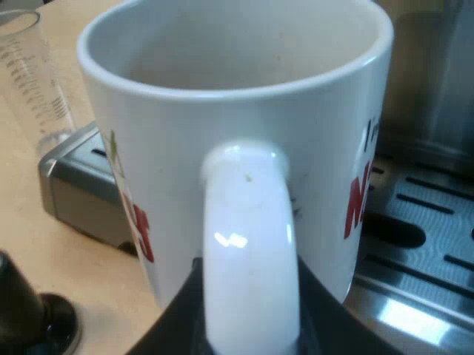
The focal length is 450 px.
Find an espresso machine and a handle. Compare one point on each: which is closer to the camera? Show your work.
Espresso machine: at (410, 297), depth ≈ 20.3 cm
Handle: at (250, 262), depth ≈ 8.1 cm
Comparison: 8.1 < 20.3
Answer: handle
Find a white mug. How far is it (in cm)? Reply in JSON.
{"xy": [238, 107], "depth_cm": 9.9}
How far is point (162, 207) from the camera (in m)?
0.123
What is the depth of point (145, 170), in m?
0.117
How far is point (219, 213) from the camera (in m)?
0.088
